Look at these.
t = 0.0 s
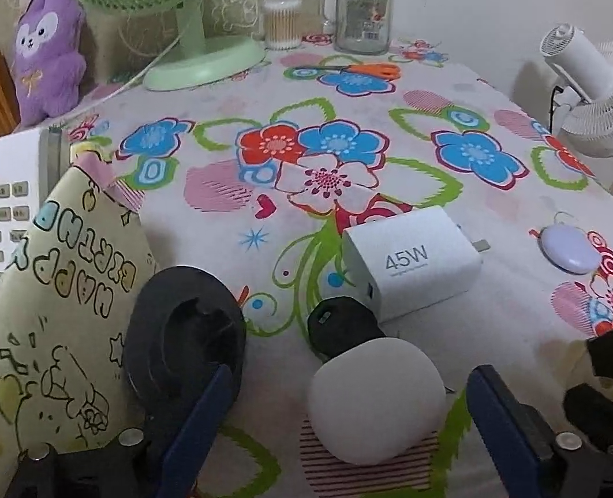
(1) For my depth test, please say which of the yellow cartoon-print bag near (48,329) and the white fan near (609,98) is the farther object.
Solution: The white fan.
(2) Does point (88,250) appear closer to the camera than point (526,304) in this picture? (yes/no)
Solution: Yes.
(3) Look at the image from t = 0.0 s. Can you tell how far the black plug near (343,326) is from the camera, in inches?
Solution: 6.2 inches.
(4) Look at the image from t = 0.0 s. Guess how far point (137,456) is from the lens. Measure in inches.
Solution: 2.6 inches.
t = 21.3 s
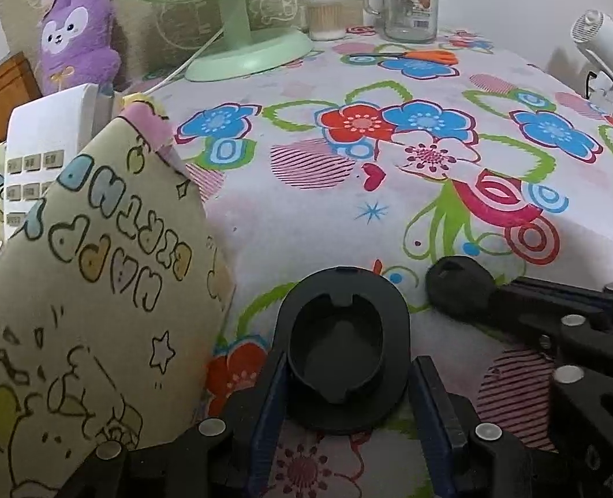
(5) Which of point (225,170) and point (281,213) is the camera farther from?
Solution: Point (225,170).
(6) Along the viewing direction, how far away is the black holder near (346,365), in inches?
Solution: 4.6 inches.
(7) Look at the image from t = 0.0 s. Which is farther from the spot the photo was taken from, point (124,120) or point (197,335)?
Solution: Point (124,120).
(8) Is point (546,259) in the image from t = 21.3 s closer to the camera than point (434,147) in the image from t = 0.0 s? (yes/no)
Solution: Yes.
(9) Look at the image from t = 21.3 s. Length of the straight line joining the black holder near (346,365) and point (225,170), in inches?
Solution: 6.3 inches.
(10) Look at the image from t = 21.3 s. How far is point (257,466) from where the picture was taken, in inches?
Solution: 2.7 inches.
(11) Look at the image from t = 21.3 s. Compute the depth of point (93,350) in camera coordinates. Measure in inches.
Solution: 2.8 inches.
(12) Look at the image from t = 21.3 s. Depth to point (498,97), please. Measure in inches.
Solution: 10.7 inches.
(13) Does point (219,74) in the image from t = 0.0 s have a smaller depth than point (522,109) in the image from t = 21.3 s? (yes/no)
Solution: No.
